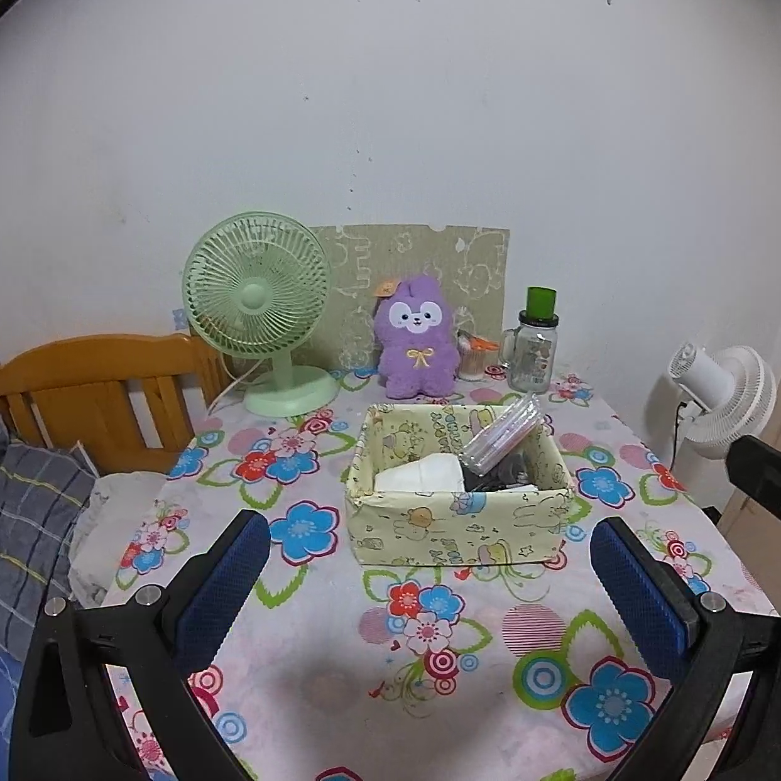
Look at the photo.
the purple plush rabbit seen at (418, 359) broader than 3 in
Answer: yes
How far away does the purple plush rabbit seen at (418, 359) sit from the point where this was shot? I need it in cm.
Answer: about 63.4 cm
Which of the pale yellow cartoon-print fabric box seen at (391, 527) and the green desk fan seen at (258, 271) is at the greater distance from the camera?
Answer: the green desk fan
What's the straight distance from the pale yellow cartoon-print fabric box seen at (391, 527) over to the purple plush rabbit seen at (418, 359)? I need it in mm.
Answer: about 364 mm
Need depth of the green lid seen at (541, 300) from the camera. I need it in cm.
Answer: about 61.3 cm
